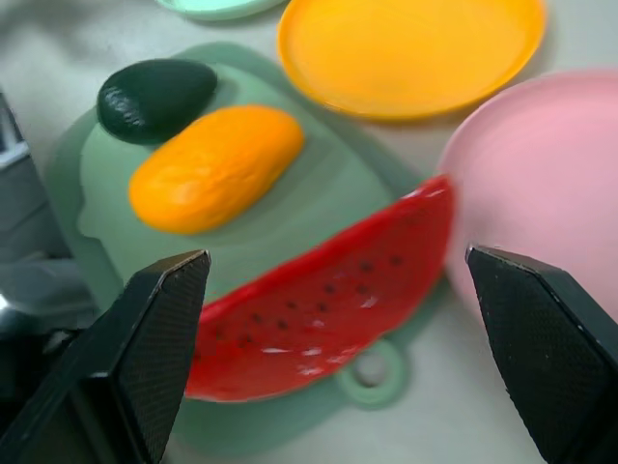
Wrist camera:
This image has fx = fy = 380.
In the real scene, the point at (385, 247) and the watermelon wedge at (319, 307) are separated by 41 mm, point to point.
The watermelon wedge at (319, 307) sits 177 mm from the camera.
Relative to the camera, the point at (314, 380) sits at a depth of 194 mm.
The distance from the camera to the point at (385, 247) is 173 mm.
Relative to the camera, the point at (137, 328) sits at a depth of 62 mm.
Between the point at (344, 449) and the point at (587, 352), the more distant from the lens is the point at (344, 449).
The camera is separated from the point at (111, 50) by 365 mm.
